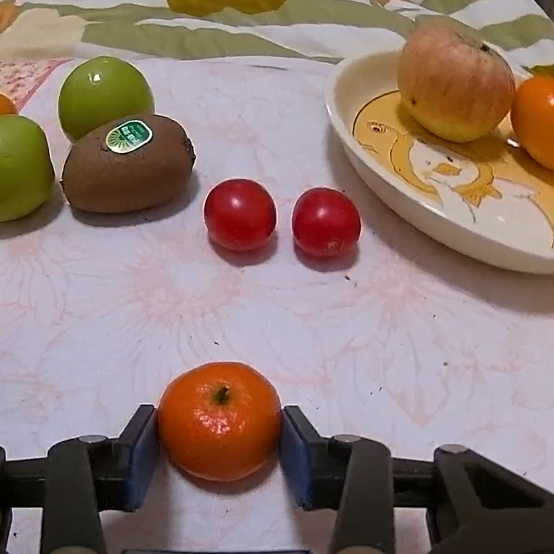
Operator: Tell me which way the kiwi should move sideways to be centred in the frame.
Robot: Right.
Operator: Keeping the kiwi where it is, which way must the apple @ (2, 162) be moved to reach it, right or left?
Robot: Right.
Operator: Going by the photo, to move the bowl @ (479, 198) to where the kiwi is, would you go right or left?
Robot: Left.
